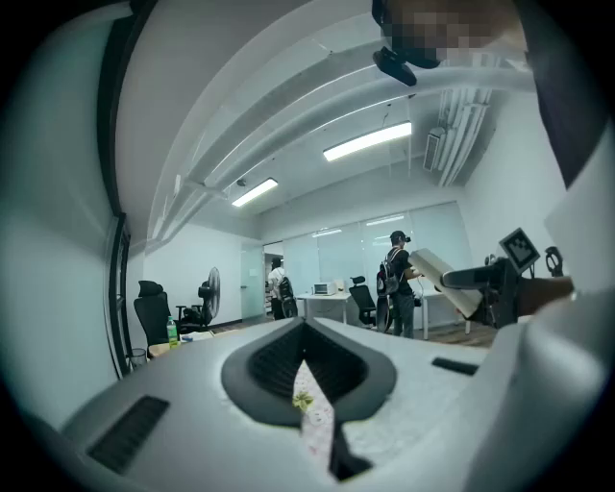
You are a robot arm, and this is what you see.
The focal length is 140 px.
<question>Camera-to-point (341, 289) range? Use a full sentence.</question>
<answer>Seen from the camera, point (341, 289) lies at a depth of 9.2 feet.</answer>
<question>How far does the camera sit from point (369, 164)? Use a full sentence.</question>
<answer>The camera sees point (369, 164) at a depth of 8.5 feet.</answer>
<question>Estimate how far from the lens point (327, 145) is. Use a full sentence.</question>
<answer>Point (327, 145) is at a depth of 7.0 feet.</answer>
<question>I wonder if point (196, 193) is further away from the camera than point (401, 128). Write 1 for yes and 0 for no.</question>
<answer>1</answer>
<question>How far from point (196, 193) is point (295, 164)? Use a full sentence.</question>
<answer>From point (295, 164) to point (196, 193) it is 8.0 feet.</answer>
